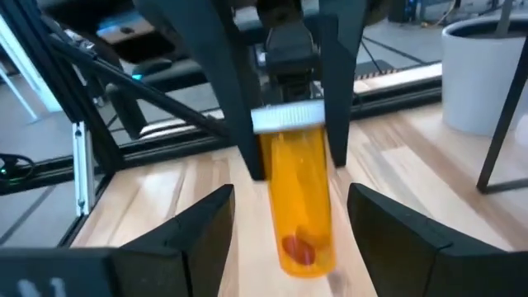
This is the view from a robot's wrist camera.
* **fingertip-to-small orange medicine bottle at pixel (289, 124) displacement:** Left: 0.1in, up: 1.2in, back: 0.2in.
